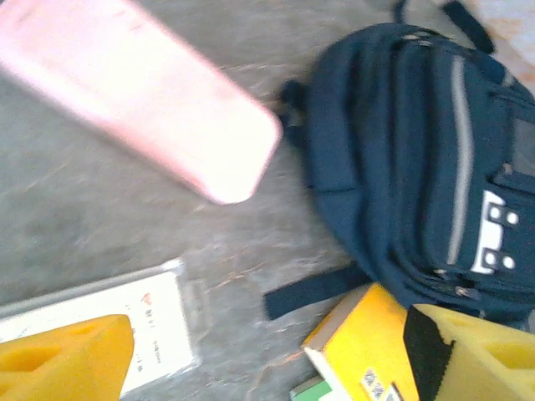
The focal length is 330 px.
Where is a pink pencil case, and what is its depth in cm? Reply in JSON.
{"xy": [99, 58], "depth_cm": 22.0}
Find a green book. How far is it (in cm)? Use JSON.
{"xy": [314, 388], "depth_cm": 31.6}
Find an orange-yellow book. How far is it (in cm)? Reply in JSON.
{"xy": [355, 348], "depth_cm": 32.3}
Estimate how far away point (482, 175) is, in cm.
36.7
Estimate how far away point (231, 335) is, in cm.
28.9
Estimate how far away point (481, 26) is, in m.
0.521
